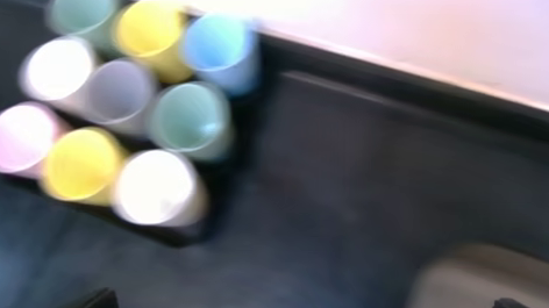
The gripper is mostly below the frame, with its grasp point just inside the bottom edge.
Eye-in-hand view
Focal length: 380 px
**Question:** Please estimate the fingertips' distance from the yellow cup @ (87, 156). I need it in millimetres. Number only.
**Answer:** 366

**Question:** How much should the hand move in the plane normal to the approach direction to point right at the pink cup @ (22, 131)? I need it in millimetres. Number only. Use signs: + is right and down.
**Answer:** (-301, 65)

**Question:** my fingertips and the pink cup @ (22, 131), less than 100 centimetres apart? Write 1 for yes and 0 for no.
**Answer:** 1

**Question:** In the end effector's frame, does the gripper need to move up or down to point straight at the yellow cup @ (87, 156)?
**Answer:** down

